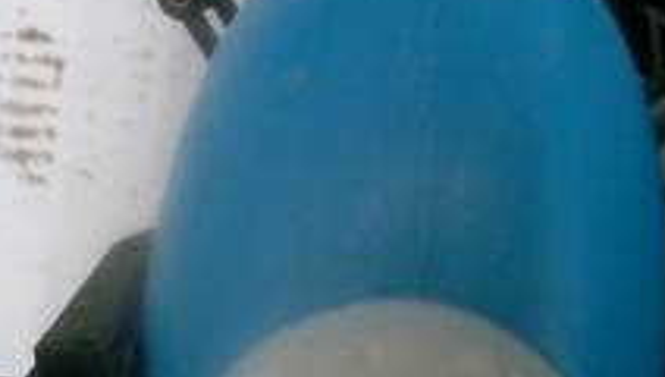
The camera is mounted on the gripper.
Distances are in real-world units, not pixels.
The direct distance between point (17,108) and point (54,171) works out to 1.4 inches.
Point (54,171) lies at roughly 12.8 inches from the camera.
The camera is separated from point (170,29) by 12.6 inches.
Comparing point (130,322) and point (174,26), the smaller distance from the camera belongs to point (130,322).
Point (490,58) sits 3.2 inches from the camera.
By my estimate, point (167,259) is 3.2 inches from the camera.
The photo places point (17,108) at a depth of 12.7 inches.
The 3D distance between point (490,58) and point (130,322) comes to 2.1 inches.
